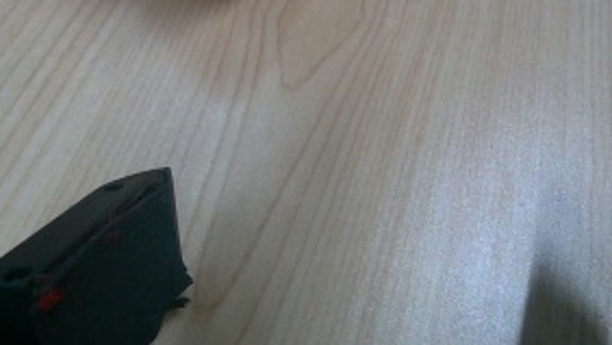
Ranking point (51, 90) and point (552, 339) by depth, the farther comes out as point (51, 90).
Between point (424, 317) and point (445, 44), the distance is 8 cm.
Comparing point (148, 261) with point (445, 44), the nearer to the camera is point (148, 261).
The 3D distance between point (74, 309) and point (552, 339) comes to 9 cm.
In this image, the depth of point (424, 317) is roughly 10 cm.
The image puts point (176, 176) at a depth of 11 cm.
